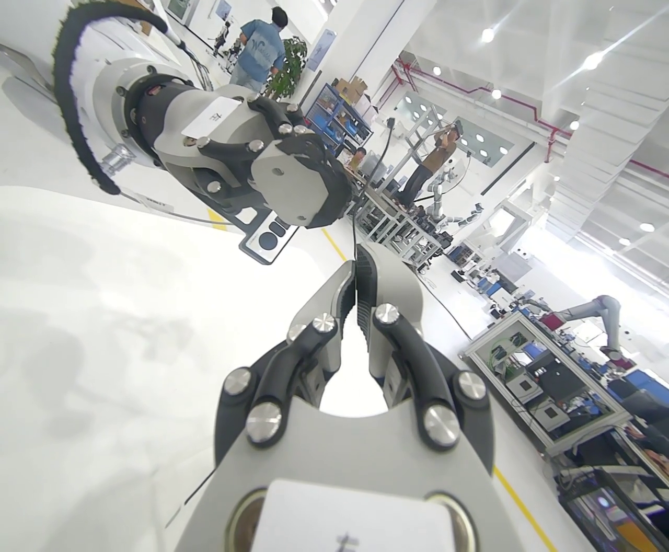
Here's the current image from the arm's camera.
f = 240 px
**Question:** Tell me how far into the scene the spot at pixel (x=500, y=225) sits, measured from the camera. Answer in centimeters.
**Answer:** 602.1 cm

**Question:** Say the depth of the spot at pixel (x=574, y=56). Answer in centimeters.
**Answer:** 368.8 cm

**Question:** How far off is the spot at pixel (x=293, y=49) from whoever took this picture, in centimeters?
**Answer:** 451.9 cm

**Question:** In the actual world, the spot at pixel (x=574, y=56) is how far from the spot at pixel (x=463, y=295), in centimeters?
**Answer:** 457.8 cm

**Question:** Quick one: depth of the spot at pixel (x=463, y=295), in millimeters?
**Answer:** 5525 mm

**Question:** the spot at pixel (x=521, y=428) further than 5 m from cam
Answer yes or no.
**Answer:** no

